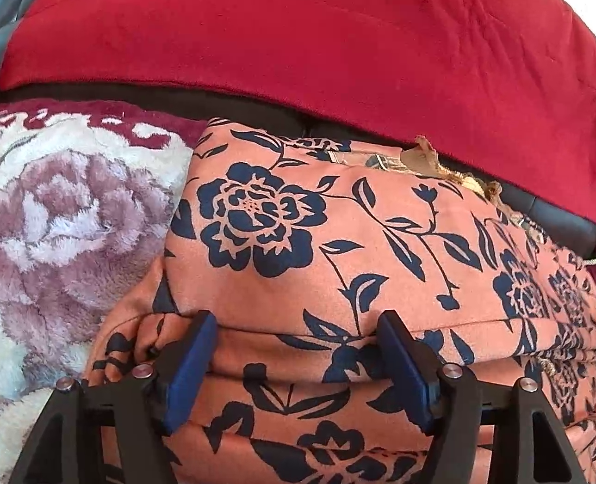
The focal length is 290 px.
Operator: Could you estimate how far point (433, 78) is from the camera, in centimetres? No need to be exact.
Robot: about 27 centimetres
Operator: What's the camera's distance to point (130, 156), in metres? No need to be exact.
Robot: about 0.17 metres
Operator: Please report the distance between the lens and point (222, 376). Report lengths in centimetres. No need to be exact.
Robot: about 10 centimetres
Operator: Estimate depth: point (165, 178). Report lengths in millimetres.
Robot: about 170 millimetres
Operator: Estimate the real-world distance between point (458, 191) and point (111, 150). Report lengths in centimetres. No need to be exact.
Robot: about 26 centimetres
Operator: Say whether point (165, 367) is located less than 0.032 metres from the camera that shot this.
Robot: no
